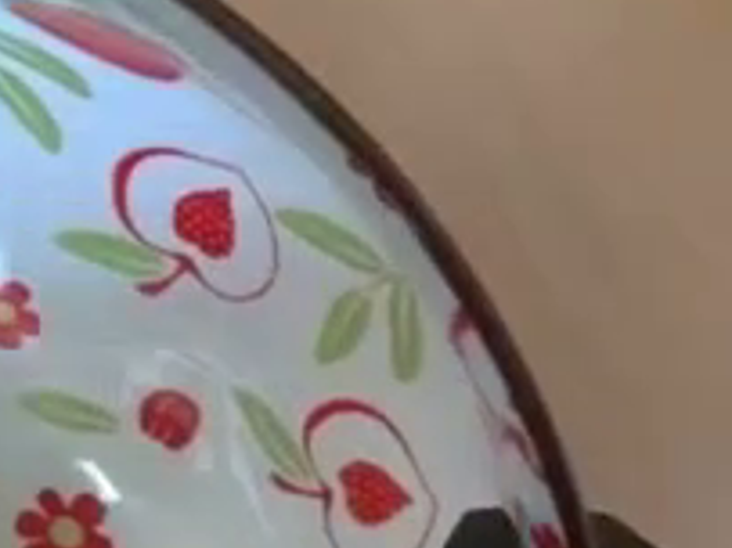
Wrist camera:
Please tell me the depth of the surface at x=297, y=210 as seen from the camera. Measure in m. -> 0.123 m
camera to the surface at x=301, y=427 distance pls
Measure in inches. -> 5.0 in
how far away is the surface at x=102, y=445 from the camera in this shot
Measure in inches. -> 5.4 in
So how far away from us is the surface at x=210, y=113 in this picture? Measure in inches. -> 4.8 in
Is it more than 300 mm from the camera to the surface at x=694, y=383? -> no
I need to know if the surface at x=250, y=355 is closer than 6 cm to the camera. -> no
